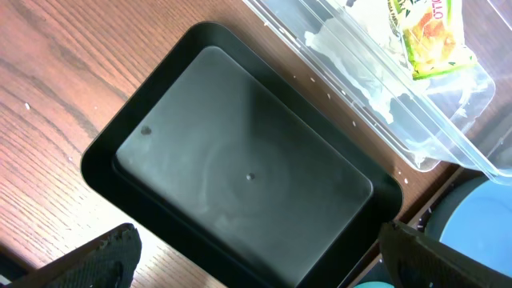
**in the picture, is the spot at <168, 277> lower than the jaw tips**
Yes.

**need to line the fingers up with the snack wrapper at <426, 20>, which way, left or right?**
Right.

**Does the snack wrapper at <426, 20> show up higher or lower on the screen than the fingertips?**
Higher.

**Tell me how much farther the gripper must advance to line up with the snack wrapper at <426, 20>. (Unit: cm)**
Roughly 19.6 cm.

